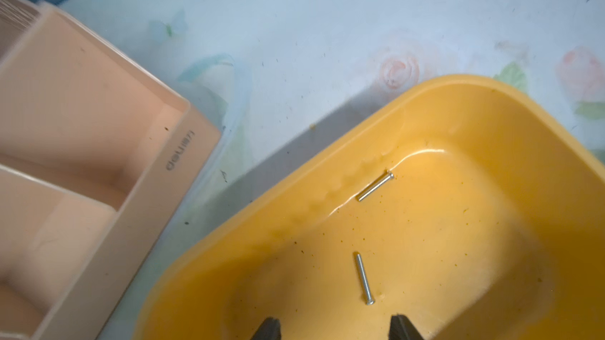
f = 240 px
Does the peach file organizer at (92, 121) lie on the left-hand or right-hand side of the gripper?
Answer: left
Which way, up or down in the wrist camera picture, should the jaws move so they point straight at the peach file organizer at (92, 121)?
Answer: up
The storage box at (464, 82): offset from the fingertips, in the hand frame?
Answer: right 0.071 m / up 0.074 m / forward 0.080 m
